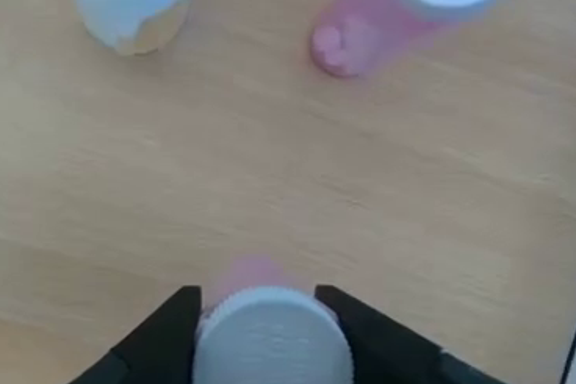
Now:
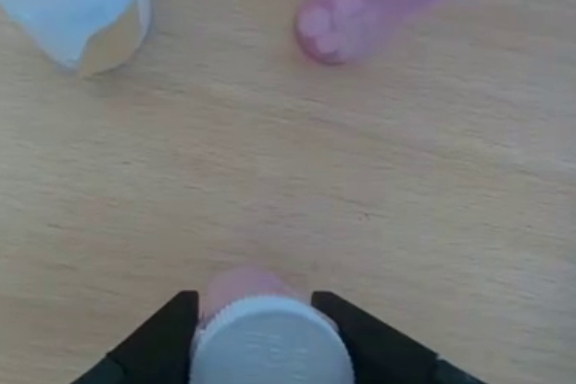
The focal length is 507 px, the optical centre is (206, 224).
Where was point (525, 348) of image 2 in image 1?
[476, 333]
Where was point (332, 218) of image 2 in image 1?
[324, 204]
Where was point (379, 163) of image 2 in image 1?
[368, 161]
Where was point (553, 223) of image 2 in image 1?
[509, 227]
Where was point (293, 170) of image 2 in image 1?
[294, 158]
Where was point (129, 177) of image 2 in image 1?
[150, 150]
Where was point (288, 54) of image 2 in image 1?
[300, 57]
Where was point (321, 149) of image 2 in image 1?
[320, 143]
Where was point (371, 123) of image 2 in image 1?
[365, 125]
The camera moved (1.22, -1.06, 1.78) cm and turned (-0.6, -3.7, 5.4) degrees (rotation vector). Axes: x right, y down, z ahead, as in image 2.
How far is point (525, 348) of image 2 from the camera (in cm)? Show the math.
In image 1: (476, 333)
Lens distortion: small
With the camera's turn undone = (476, 333) rotated by (0.6, 3.7, -5.4) degrees = (528, 303)
Shift in y = 303 - 348 = -45 px
Pixels from centre = 303 - 224 = 79 px
Depth = (focal length * move down - pixels from centre * move ahead) / shift = (507 * (-1.06) - 79 * 1.78) / (-45) = (-537.42 - 140.62) / (-45) = -678.04 / (-45) = 15.1 cm
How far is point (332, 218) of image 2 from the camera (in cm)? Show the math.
In image 1: (324, 204)
Lens distortion: small
With the camera's turn undone = (324, 204) rotated by (0.6, 3.7, -5.4) degrees = (356, 186)
Shift in y = 186 - 218 = -32 px
Pixels from centre = 186 - 224 = -38 px
Depth = (focal length * move down - pixels from centre * move ahead) / shift = (507 * (-1.06) - (-38) * 1.78) / (-32) = (-537.42 - (-67.64)) / (-32) = -469.78 / (-32) = 14.7 cm
